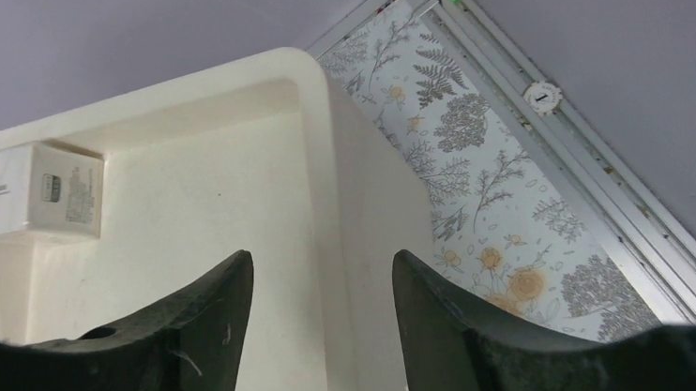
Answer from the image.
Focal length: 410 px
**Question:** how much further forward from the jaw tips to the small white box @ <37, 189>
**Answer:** 8.2cm

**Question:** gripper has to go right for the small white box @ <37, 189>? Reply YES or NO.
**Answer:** NO

